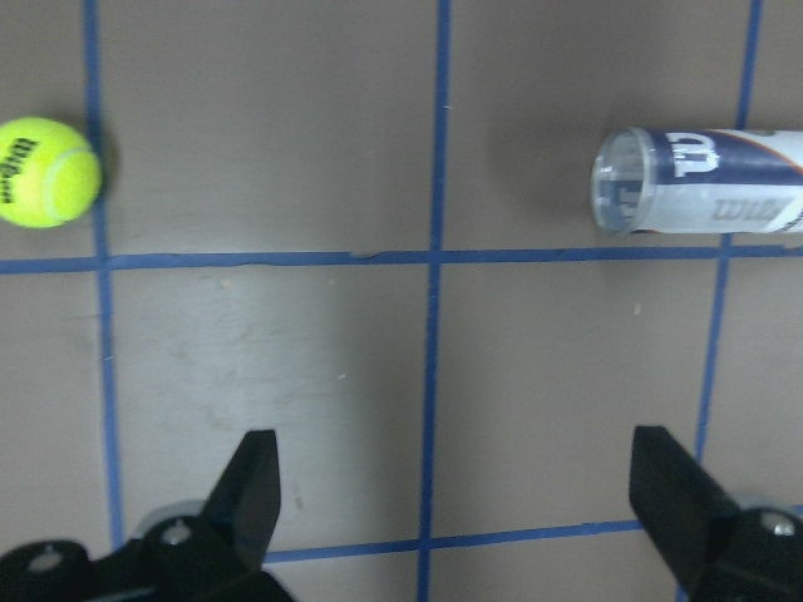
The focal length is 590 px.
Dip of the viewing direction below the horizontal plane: 77 deg
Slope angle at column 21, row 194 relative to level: 17 deg
